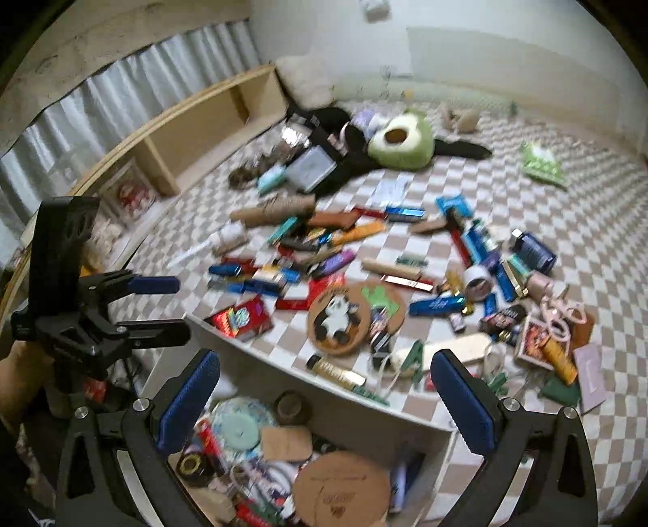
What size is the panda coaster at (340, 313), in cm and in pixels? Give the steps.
True span ≈ 9.8 cm
Edges: (336, 285), (341, 355)
Span in pixels = √((341 − 336)² + (355 − 285)²) = 70 px
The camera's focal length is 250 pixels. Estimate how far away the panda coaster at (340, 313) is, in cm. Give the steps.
Depth = focal length × true span ÷ span in pixels = 250 × 9.8 ÷ 70 = 35.0 cm
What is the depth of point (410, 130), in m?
0.512
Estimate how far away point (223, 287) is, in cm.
44.5
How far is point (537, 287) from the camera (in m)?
0.275
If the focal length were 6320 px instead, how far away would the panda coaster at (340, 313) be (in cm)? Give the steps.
Depth = focal length × true span ÷ span in pixels = 6320 × 9.8 ÷ 70 = 884.8 cm
